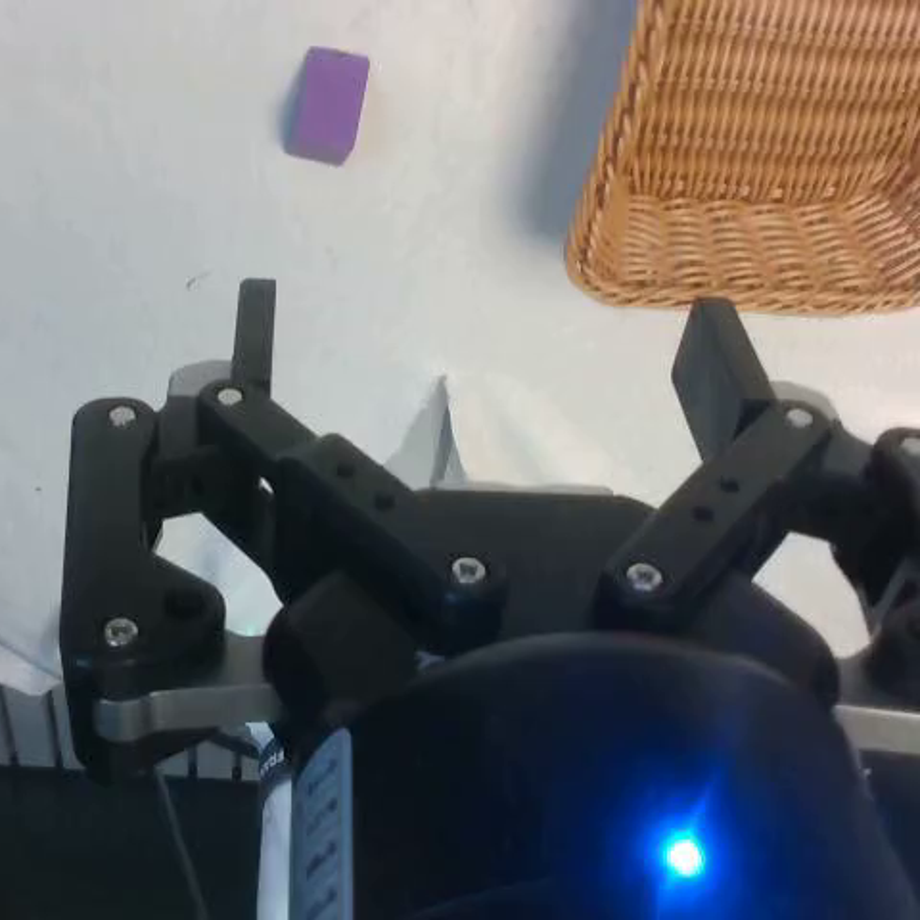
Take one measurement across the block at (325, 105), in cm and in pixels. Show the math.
Real size ≈ 2.9 cm
Edges: (297, 99), (359, 112)
Size in the image = √((359 − 297)² + (112 − 99)²) = 63 px
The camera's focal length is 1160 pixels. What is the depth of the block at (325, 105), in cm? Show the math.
Distance = focal length × real size / size in the image = 1160 × 2.9 / 63 = 53.4 cm
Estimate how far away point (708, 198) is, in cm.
57.5
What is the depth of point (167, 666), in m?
0.138
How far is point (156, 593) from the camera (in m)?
0.144
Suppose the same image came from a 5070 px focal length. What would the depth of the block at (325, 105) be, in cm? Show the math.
Distance = focal length × real size / size in the image = 5070 × 2.9 / 63 = 233.4 cm
